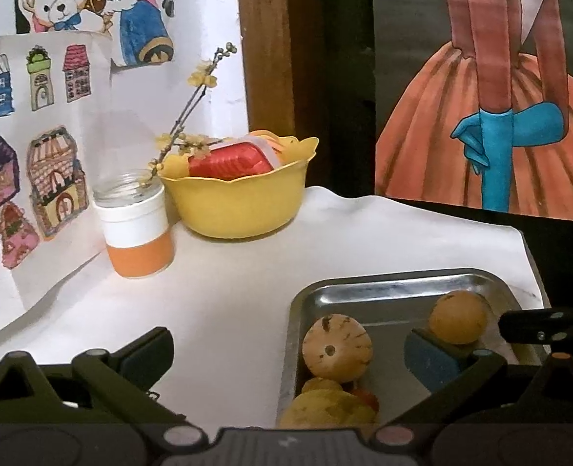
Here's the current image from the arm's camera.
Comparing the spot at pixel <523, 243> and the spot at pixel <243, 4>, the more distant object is the spot at pixel <243, 4>.
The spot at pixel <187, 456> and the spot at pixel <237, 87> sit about 57.1 cm from each other.
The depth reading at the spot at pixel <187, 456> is 5.1 cm.
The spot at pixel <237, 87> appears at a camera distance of 54.9 cm.
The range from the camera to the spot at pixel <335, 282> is 34.4 cm.
